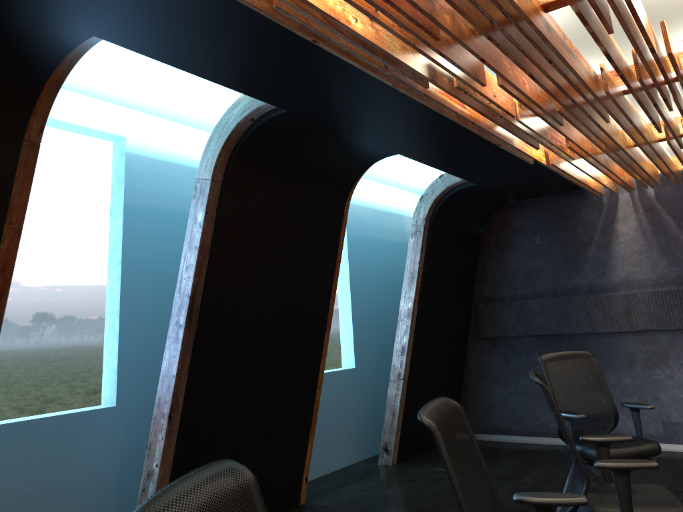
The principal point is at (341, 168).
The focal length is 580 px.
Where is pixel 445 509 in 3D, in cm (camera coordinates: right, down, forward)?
(88, 289, 494)

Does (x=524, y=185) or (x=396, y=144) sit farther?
(x=524, y=185)

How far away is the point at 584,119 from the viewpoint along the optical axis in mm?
4424

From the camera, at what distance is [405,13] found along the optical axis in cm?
268

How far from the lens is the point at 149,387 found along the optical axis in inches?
192

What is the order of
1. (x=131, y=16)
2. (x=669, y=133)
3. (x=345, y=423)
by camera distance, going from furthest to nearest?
(x=345, y=423) > (x=669, y=133) > (x=131, y=16)

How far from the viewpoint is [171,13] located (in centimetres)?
279

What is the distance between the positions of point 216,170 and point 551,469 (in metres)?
4.69

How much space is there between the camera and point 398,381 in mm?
6750

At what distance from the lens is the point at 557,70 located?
3.43m

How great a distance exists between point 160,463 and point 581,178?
4.93 m

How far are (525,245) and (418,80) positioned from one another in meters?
5.06

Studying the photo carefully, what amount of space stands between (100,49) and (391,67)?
223 cm

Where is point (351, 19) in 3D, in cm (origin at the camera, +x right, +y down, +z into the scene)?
(5, -72, 281)

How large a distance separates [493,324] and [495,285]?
521mm

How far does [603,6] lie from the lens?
9.58 feet

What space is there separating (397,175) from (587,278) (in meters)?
2.77

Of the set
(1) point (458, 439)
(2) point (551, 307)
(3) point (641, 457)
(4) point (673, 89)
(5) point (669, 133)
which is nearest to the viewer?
(1) point (458, 439)

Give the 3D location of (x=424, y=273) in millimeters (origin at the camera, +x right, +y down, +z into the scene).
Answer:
(984, 1249, 6929)

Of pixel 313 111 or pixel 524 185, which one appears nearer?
pixel 313 111

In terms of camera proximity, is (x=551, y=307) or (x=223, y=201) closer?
(x=223, y=201)

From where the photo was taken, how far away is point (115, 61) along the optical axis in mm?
4366

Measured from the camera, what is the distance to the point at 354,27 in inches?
111
